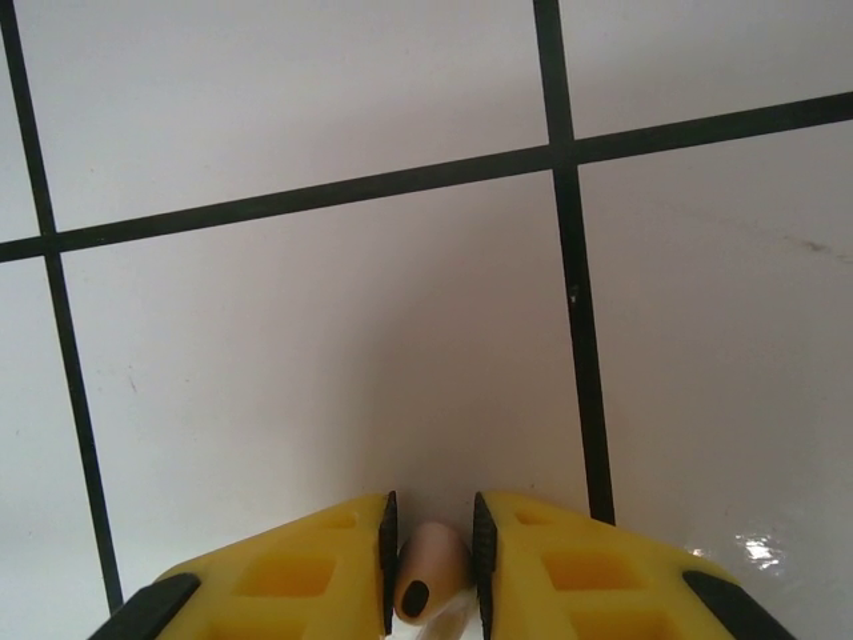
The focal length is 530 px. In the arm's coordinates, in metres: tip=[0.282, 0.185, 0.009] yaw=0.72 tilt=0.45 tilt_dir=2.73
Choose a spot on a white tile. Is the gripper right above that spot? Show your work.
White tile: at (721, 246)
Going straight down, the gripper lands at: (437, 519)
Error right in the image ≈ 0.046 m
Error up in the image ≈ 0.046 m
Image right, in the arm's axes = (cos(yaw), sin(yaw)) = (cos(0.72), sin(0.72)) = (0.752, 0.659)
Image up, in the arm's axes = (-sin(yaw), cos(yaw)) = (-0.659, 0.752)
Move = error right * image right + error up * image up = 0.046 * (0.752, 0.659) + 0.046 * (-0.659, 0.752) = (0.004, 0.065) m
New position = tip + move = (0.282, 0.185) + (0.004, 0.065) = (0.286, 0.250) m
Length of the move = sqrt(0.004^2 + 0.065^2) = 0.065 m
Lined up (within 0.02 m)? 0.065 >= 0.02, so no
